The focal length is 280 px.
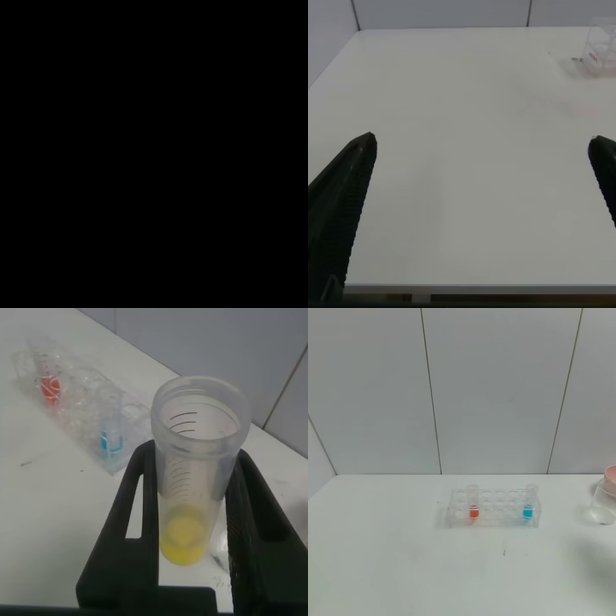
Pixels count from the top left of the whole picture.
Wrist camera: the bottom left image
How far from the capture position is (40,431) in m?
0.447

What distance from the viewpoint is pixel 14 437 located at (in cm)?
43.6

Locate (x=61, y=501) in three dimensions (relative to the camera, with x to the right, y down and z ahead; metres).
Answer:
(-0.122, 0.053, 0.372)

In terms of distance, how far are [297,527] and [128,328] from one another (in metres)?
0.513

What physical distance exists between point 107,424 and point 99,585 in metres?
0.322

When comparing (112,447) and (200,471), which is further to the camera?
(112,447)

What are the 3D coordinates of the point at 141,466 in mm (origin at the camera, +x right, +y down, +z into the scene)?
(-5, 2, 115)

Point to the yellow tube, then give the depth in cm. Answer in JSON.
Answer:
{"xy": [190, 475], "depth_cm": 10.3}

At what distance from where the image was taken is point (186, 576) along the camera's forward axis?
1.063 feet

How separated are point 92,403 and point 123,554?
0.391 metres

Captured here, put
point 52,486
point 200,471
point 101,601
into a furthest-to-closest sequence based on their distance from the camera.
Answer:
point 52,486 → point 200,471 → point 101,601

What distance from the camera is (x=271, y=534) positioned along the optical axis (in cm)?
8.2

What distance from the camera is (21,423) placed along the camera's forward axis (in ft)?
1.499

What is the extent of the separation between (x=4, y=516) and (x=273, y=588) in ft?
1.187

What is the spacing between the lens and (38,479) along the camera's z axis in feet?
1.285

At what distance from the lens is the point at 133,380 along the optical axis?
0.552 metres

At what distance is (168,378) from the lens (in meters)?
0.562

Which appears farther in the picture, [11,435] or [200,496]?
[11,435]
